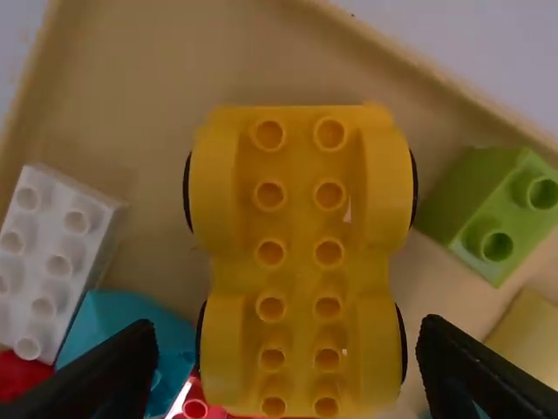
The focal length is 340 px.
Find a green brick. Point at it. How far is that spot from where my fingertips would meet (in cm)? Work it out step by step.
Where the fingertips would meet: pixel (288, 336), depth: about 9.5 cm
Green brick: pixel (493, 214), depth: about 9.3 cm
Ahead = object depth - fingertip depth = 9.3 - 9.5 = -0.2 cm
Right of the fingertips: about 5.6 cm
Down from the fingertips: about -3.4 cm
Total distance = sqrt(ahead^2 + right^2 + down^2) = sqrt((-0.2)^2 + 5.6^2 + (-3.4)^2) = 6.6 cm
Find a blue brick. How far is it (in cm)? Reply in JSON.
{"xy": [112, 316], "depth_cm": 11.0}
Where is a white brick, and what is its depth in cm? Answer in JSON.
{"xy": [52, 261], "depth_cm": 11.1}
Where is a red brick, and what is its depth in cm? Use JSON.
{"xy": [197, 406], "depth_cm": 12.3}
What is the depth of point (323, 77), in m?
0.113
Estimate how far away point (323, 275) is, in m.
0.081
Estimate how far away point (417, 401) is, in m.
0.136
